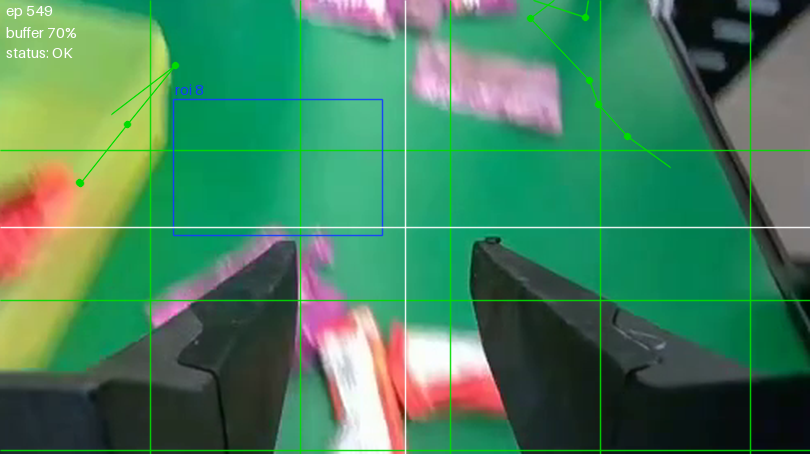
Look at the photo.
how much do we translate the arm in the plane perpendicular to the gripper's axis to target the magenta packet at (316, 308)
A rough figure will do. Needs 2 cm to the left and 10 cm down to point at the magenta packet at (316, 308).
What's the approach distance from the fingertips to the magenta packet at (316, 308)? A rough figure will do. 13 cm in the pointing direction.
